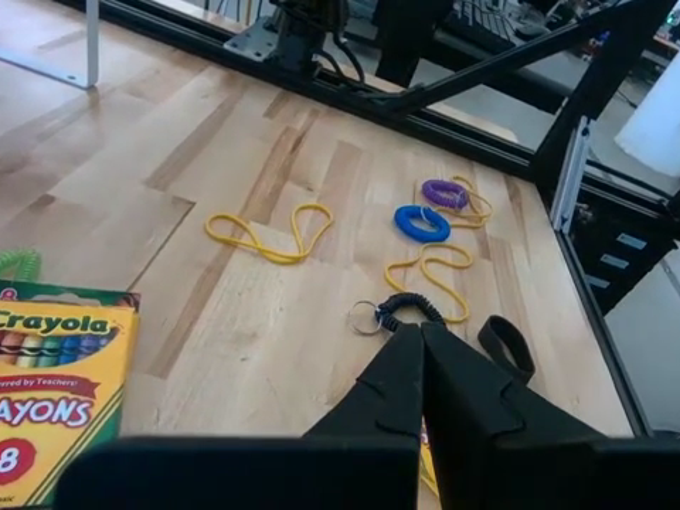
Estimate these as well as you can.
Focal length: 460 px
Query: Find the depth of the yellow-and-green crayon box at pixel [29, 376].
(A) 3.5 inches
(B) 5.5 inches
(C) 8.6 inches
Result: (C) 8.6 inches
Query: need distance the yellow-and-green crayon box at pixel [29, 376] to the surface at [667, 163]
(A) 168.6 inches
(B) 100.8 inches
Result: (A) 168.6 inches
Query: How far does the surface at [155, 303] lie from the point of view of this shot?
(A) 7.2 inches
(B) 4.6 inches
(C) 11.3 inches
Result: (C) 11.3 inches
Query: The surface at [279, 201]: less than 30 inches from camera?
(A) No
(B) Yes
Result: (B) Yes
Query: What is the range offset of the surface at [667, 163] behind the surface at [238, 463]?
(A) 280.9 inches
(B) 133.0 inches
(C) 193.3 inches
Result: (B) 133.0 inches
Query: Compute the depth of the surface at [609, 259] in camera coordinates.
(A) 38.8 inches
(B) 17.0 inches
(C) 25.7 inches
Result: (C) 25.7 inches
